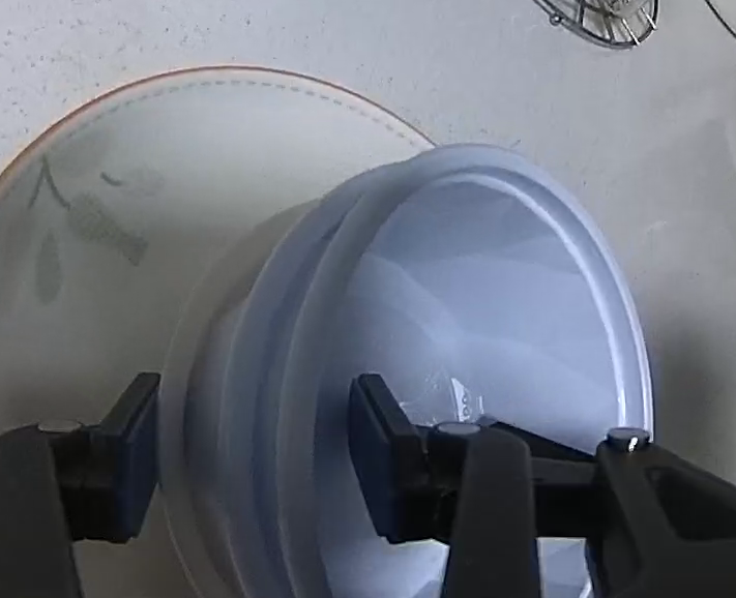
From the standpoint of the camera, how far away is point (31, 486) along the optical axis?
0.084 m

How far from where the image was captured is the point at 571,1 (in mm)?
386

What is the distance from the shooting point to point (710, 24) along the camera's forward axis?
498 millimetres

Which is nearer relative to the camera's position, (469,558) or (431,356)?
(469,558)

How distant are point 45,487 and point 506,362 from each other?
13.5 centimetres

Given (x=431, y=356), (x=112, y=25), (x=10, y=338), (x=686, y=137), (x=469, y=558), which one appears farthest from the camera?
(x=686, y=137)

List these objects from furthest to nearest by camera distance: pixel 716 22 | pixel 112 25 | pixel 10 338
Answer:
1. pixel 716 22
2. pixel 112 25
3. pixel 10 338

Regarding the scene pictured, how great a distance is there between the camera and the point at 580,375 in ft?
0.627

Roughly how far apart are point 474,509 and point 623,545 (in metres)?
0.018

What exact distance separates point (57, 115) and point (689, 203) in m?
0.344

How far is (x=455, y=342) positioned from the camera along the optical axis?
0.653ft

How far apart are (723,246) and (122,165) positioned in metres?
0.368

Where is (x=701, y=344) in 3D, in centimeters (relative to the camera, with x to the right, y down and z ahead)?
(18.1, 2.8, 39.3)

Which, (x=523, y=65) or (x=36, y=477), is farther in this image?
(x=523, y=65)

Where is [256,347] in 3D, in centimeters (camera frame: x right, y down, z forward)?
(-1.9, 0.8, 13.4)

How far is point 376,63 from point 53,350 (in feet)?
0.586

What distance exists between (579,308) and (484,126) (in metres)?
0.157

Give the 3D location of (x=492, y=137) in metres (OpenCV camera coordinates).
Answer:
(0.054, -0.069, 0.327)

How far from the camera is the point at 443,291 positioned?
0.195 m

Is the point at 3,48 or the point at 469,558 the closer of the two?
the point at 469,558

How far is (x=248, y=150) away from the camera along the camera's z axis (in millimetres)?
212

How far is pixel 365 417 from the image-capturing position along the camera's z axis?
133 mm

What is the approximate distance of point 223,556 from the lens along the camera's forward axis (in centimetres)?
14.0
